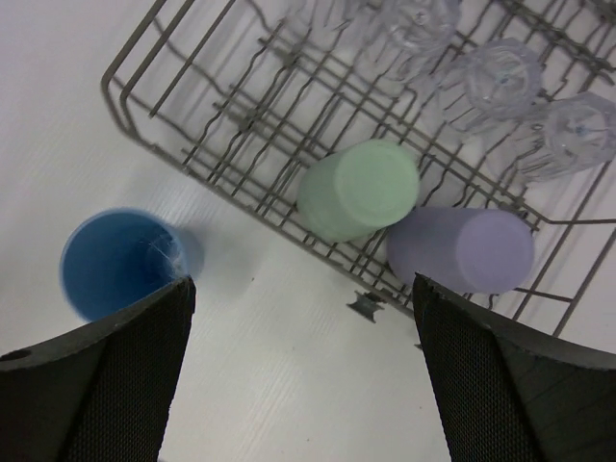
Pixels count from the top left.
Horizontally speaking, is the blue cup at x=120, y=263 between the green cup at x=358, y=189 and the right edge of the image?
No

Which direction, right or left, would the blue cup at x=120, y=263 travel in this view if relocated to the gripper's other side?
Right

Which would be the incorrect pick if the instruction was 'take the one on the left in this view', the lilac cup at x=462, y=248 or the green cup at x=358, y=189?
The lilac cup

